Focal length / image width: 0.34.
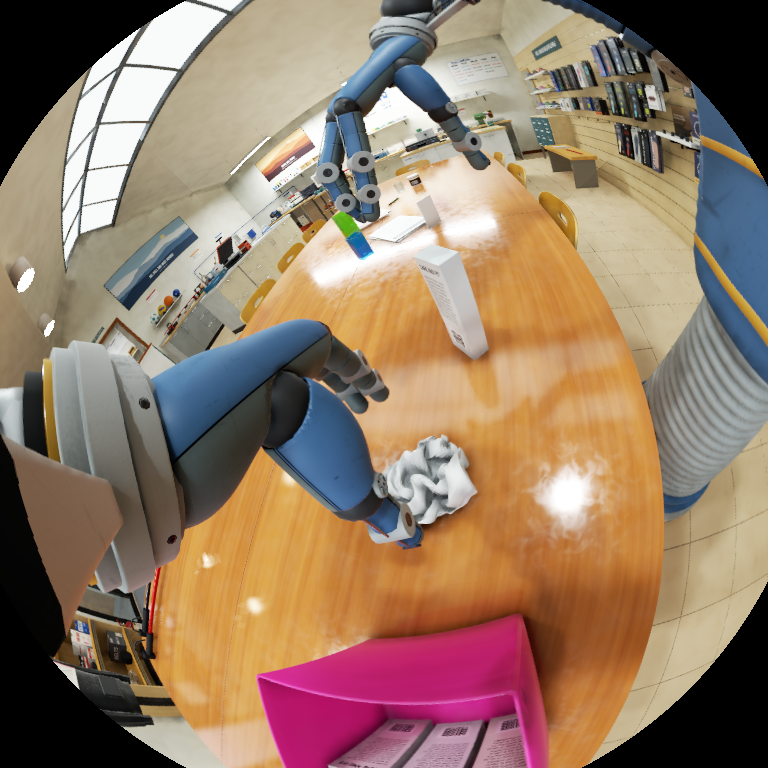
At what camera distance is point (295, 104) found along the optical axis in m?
2.892

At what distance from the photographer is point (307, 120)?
11.700 feet

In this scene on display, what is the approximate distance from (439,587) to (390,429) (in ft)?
0.969

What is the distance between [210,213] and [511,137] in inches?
295.12

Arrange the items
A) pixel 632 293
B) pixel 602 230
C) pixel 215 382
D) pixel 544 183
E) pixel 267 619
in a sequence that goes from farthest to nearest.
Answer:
pixel 544 183, pixel 602 230, pixel 632 293, pixel 267 619, pixel 215 382

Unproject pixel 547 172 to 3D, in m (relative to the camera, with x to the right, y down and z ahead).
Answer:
(2.529, -3.271, 2.500)

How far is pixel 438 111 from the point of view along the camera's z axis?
0.590ft

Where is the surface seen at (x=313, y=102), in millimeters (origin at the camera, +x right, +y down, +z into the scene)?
(-1530, -6108, 3089)

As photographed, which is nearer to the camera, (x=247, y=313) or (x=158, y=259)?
(x=247, y=313)

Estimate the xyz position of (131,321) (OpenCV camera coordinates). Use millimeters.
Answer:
(-5138, -1272, 3405)

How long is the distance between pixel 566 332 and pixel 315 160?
266.44 inches

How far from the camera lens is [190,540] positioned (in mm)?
586

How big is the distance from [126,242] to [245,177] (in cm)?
369.1

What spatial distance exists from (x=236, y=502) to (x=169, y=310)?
5962mm

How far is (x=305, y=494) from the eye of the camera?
49.4 cm

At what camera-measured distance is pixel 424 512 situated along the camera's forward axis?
345 mm

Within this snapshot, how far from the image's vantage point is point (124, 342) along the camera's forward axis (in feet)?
16.850

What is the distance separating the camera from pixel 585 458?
0.289m

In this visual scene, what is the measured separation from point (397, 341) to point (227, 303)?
3.829 metres

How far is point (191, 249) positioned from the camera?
4.538 metres

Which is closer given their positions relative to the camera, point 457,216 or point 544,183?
point 457,216

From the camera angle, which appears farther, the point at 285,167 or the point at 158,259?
the point at 285,167

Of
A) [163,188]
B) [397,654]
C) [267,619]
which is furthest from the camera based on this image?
[163,188]
